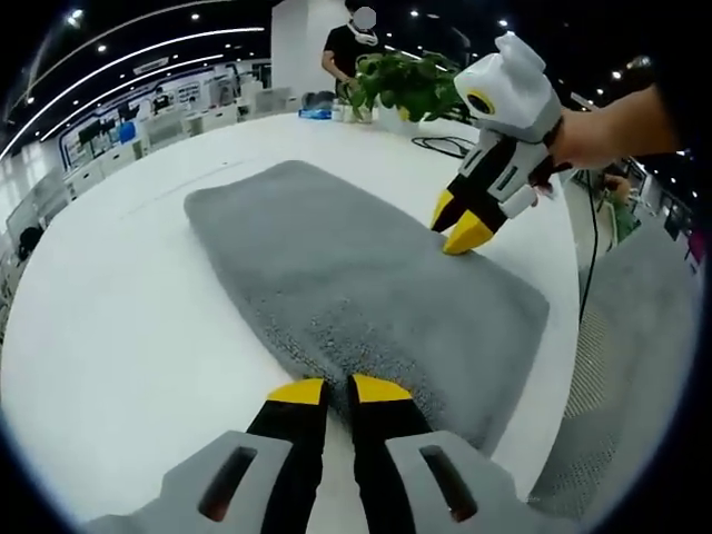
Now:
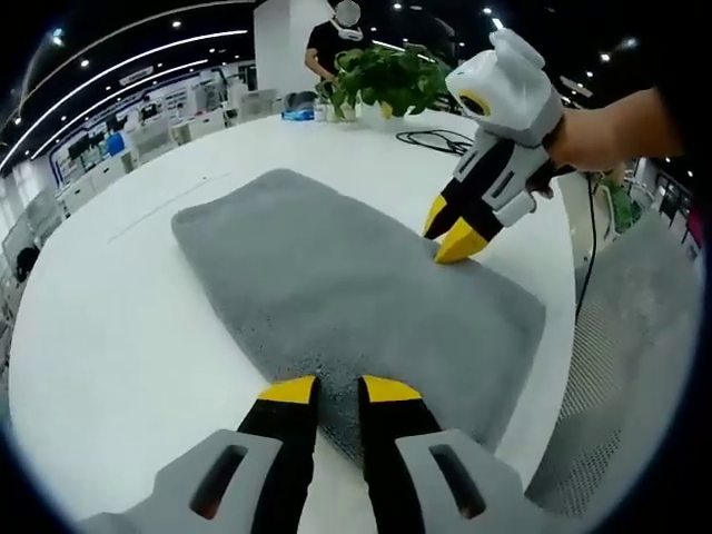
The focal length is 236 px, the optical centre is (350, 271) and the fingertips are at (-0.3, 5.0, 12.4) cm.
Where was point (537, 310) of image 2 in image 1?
[542, 306]
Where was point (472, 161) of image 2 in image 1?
[477, 158]
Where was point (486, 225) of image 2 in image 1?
[492, 217]
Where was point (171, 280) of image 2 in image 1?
[183, 256]
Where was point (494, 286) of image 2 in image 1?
[499, 279]
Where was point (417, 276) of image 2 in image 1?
[425, 265]
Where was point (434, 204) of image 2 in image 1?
[441, 198]
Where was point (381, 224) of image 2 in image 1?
[391, 215]
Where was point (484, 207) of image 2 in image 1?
[490, 199]
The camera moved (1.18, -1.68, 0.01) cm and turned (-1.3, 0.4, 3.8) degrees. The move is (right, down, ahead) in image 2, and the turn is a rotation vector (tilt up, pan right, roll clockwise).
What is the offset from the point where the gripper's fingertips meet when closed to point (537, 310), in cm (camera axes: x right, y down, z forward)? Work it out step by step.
Match in image 1: (542, 306)
Lens distortion: too large to triangulate
Estimated depth ≈ 16.2 cm
Right of the camera ≈ 17.1 cm
Down from the camera ≈ 3.6 cm
From the fingertips = (right, down, depth) - fingertips = (17.1, 3.6, 16.2) - (-0.3, 5.0, 12.4) = (17.4, -1.4, 3.8) cm
Between the fingers? no
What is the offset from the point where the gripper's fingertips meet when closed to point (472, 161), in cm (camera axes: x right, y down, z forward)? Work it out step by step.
Match in image 1: (477, 158)
Lens distortion: too large to triangulate
Estimated depth ≈ 18.0 cm
Right of the camera ≈ 11.3 cm
Down from the camera ≈ -10.1 cm
From the fingertips = (right, down, depth) - fingertips = (11.3, -10.1, 18.0) - (-0.3, 5.0, 12.4) = (11.6, -15.1, 5.6) cm
Between the fingers? no
